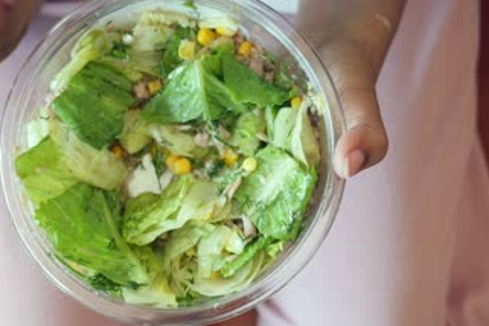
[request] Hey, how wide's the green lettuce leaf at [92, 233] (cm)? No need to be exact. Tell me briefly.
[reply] It measures about 4 cm.
